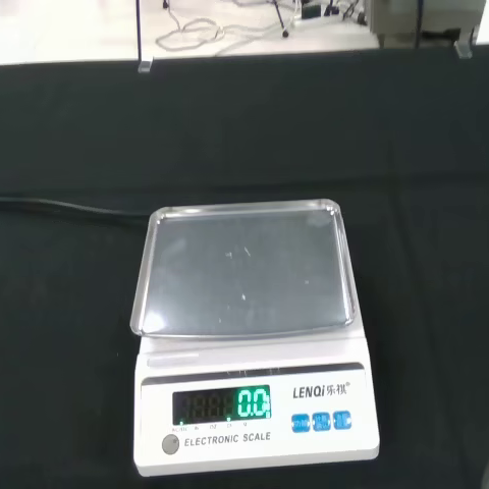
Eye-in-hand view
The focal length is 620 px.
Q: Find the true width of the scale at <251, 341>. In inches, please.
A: Maybe 7.2 inches.
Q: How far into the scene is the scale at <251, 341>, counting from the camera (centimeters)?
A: Around 50.5 centimeters.
